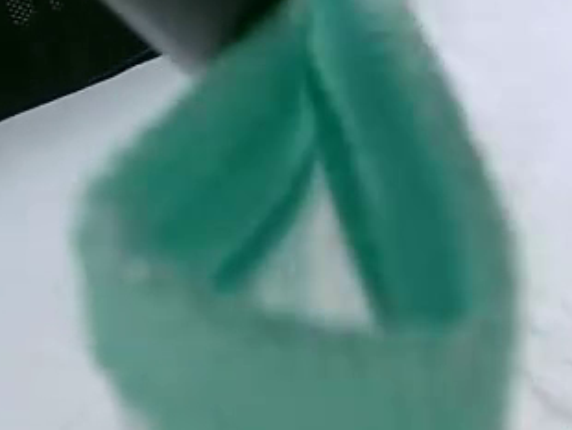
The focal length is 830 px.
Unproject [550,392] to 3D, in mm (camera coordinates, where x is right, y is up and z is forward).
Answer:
(90, -60, 277)

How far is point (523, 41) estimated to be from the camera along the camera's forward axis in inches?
17.65

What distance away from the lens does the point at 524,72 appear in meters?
0.426

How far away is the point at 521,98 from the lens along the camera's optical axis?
0.409 meters

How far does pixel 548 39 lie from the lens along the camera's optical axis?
0.446m

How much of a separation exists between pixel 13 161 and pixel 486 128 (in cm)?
24.0

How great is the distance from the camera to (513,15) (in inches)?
18.58

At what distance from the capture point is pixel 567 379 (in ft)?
0.917

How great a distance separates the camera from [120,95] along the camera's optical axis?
473mm

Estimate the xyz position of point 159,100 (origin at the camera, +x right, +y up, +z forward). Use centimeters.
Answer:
(-6.9, 6.2, 46.3)

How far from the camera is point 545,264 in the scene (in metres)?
0.321

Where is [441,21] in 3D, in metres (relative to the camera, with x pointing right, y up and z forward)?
(0.090, 0.111, 0.480)

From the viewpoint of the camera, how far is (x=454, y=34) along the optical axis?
1.532 ft

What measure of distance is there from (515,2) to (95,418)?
334mm
